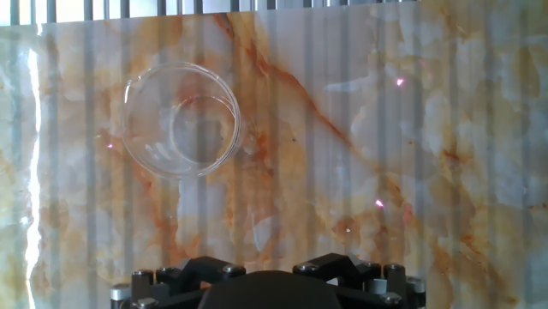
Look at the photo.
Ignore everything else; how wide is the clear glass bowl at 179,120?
12.9 cm
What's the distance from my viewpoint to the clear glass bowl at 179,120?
42.5 cm
